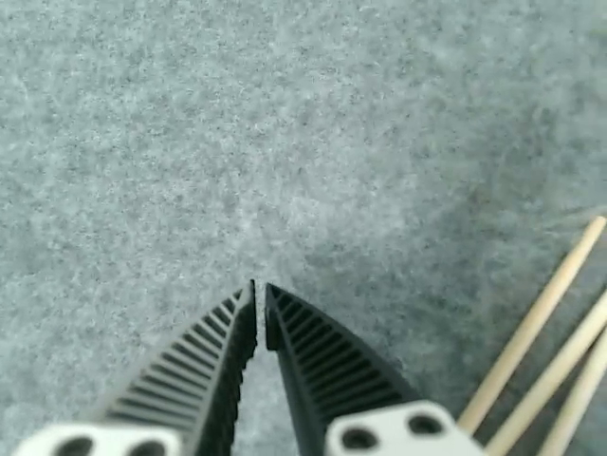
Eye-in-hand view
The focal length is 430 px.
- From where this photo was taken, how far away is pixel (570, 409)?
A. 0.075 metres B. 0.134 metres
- B. 0.134 metres
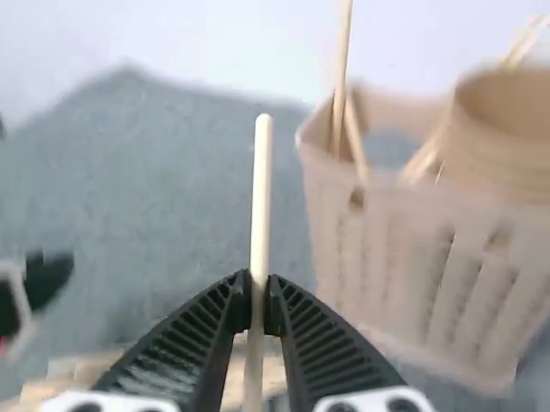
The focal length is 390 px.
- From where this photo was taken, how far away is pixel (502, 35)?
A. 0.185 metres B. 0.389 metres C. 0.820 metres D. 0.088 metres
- B. 0.389 metres
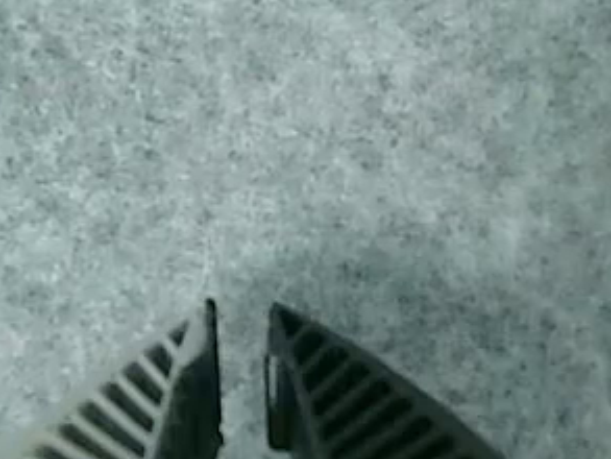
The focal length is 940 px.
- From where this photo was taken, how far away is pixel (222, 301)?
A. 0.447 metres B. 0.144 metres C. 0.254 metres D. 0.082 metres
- B. 0.144 metres
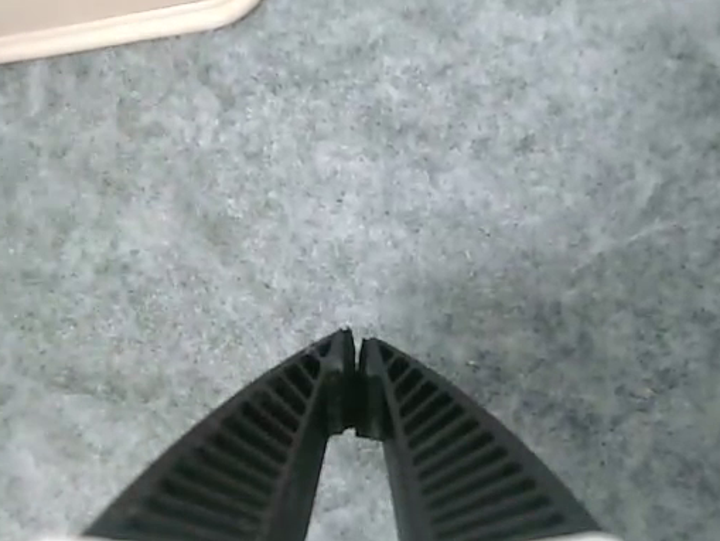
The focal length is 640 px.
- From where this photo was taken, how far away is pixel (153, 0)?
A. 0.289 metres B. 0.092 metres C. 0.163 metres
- C. 0.163 metres
